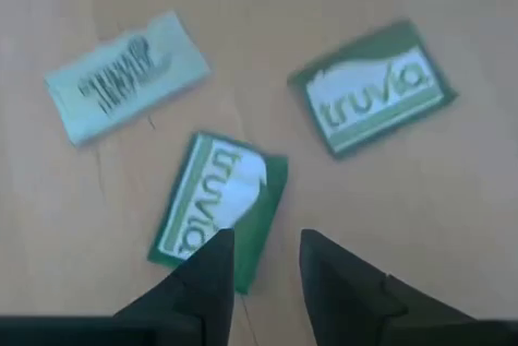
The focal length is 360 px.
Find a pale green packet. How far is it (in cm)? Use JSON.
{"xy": [143, 67], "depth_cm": 14.5}
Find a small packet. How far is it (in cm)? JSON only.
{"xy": [232, 178], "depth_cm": 13.3}
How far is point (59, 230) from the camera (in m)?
0.14
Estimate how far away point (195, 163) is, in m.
0.14
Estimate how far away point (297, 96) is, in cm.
13.7
